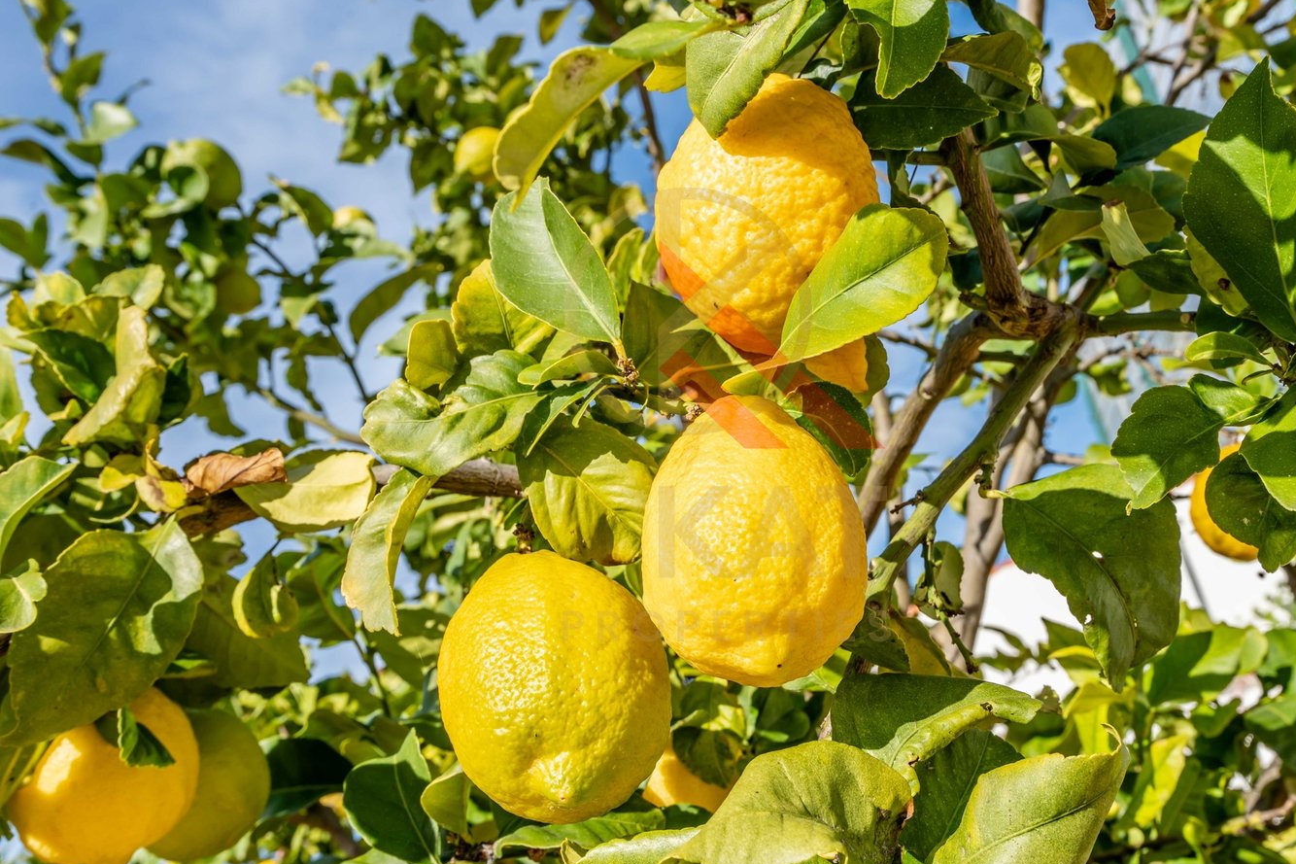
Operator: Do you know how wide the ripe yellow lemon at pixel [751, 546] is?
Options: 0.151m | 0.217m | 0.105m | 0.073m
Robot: 0.073m
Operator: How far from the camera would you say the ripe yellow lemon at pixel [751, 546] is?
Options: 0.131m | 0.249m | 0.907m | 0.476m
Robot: 0.476m
